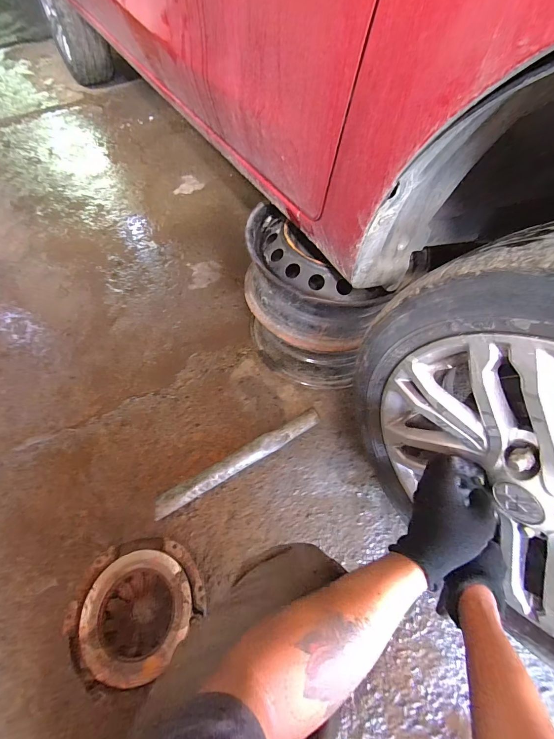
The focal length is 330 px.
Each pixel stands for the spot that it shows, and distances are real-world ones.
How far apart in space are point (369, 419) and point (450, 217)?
42.7cm

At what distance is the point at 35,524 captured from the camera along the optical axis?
2.336 feet

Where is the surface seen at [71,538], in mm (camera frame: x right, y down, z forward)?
(-442, 363, 699)

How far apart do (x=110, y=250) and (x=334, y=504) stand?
1060 millimetres

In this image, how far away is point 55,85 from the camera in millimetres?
1665

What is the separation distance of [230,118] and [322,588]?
71.2 cm

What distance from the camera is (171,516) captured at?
712mm

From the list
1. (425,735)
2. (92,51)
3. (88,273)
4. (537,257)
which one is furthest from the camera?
(92,51)

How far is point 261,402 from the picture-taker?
2.800 ft

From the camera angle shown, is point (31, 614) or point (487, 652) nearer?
point (487, 652)

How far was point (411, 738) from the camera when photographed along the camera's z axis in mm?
550

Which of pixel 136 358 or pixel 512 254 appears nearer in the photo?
pixel 512 254

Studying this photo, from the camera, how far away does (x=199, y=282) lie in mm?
1050

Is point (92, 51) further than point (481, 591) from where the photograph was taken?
Yes

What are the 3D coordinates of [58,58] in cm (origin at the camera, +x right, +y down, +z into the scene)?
(-119.5, -169.9, 174.3)

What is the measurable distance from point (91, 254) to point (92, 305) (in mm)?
232

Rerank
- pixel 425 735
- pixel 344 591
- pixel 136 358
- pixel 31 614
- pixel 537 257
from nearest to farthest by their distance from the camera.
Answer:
pixel 537 257 < pixel 344 591 < pixel 425 735 < pixel 31 614 < pixel 136 358

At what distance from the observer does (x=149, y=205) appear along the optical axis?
1227 mm

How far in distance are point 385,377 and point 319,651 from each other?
339mm

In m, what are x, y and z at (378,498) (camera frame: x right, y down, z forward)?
(0.226, 0.289, 0.748)

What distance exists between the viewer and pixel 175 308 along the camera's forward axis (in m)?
0.99

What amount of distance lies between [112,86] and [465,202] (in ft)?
6.26

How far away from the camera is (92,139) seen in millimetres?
1421
